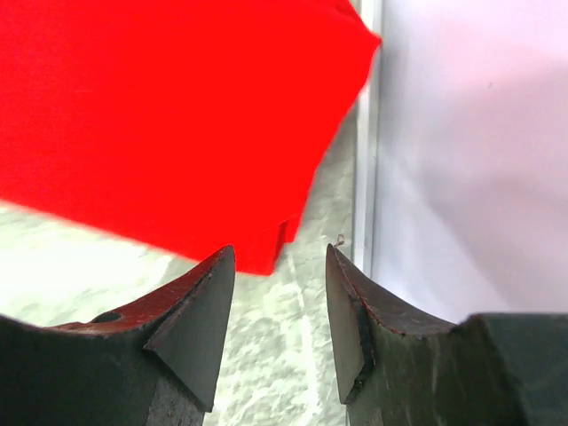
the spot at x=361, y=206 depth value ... 28.6 centimetres
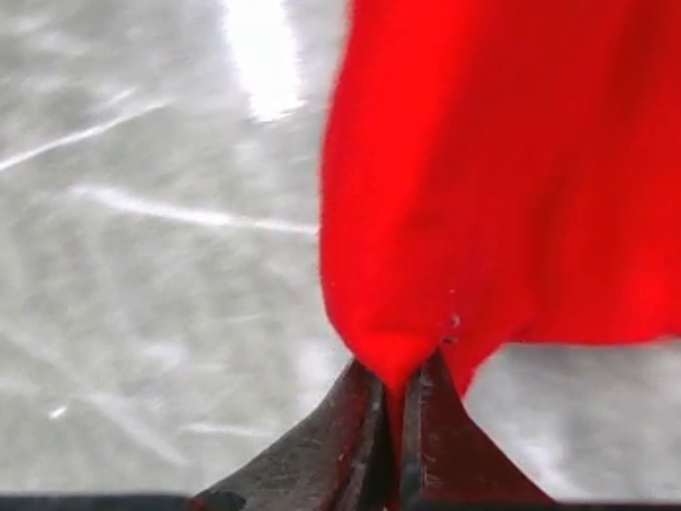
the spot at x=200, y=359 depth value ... 28.3 centimetres
